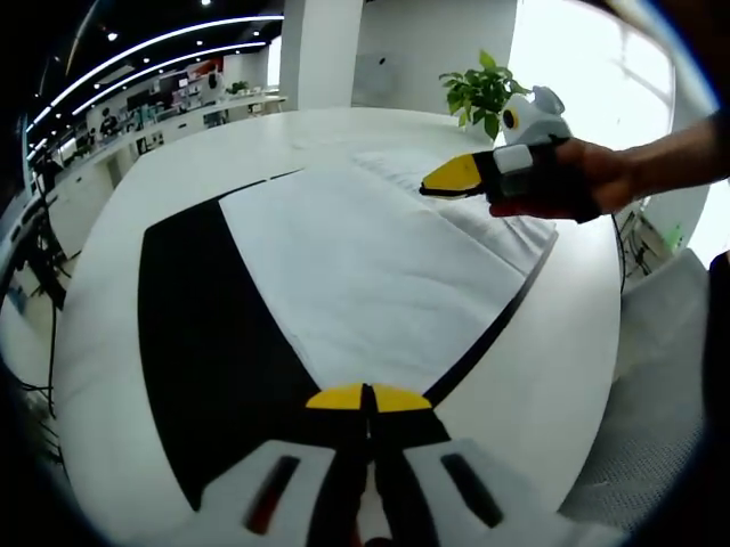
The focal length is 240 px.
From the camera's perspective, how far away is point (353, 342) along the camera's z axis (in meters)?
0.14

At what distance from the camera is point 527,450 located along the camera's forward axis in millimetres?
93

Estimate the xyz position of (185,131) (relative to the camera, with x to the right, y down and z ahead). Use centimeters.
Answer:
(-154.9, -120.5, 132.0)

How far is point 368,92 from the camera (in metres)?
2.72

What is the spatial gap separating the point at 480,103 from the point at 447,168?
764 millimetres

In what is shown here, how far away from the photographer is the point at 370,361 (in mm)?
132

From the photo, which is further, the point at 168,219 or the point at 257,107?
the point at 257,107

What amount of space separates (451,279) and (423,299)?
0.105 feet

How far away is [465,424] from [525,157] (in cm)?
20.0

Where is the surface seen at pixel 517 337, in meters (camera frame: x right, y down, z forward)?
(0.114, 0.049, 0.154)

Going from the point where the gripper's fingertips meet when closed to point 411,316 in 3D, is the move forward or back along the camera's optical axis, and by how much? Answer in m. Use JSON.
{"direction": "forward", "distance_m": 0.040}

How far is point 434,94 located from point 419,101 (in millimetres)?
239

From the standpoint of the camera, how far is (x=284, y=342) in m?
0.14

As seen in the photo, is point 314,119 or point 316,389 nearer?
point 316,389

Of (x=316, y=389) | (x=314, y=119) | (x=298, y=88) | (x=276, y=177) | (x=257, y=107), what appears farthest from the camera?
(x=257, y=107)

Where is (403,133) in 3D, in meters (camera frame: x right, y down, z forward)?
(0.095, -0.380, 0.571)

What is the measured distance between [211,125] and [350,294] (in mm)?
4699

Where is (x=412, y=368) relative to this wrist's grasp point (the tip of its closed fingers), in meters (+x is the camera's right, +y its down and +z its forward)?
(0.022, -0.003, 0.015)

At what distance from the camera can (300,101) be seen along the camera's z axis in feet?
6.93

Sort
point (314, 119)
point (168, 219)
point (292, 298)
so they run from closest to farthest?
point (292, 298), point (168, 219), point (314, 119)

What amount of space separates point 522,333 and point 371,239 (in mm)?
150

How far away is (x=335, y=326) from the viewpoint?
147mm

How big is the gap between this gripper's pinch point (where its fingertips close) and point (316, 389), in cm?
3.2

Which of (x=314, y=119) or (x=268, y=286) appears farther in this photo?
(x=314, y=119)

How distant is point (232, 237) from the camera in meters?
0.20

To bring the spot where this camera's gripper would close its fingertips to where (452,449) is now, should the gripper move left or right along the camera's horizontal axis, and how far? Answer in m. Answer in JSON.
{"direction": "right", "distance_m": 0.022}

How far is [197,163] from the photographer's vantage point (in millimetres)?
355
